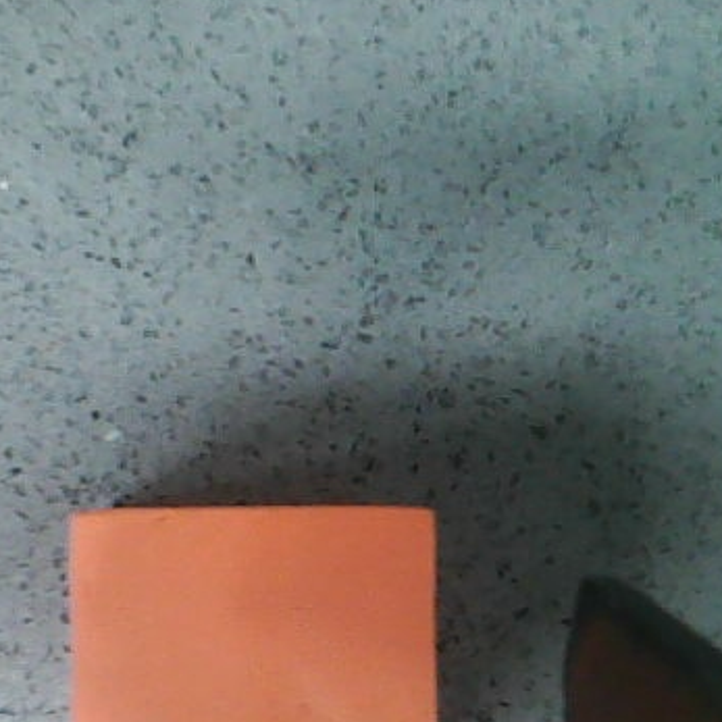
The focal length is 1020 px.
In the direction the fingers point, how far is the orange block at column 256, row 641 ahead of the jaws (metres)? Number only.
0.041
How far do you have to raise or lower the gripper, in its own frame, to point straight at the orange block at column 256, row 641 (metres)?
0.025 down
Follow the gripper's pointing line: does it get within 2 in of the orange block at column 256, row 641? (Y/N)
Y
